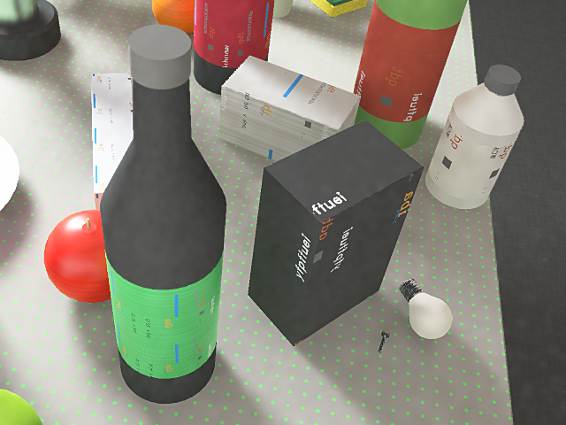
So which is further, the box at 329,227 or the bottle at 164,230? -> box
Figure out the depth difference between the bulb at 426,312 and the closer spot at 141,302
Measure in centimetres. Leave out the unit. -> 14
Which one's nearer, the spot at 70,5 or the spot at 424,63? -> spot at 424,63
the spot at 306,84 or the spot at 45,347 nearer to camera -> spot at 45,347
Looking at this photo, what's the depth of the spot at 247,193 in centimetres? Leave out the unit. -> 68
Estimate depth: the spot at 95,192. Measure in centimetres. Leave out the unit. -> 61
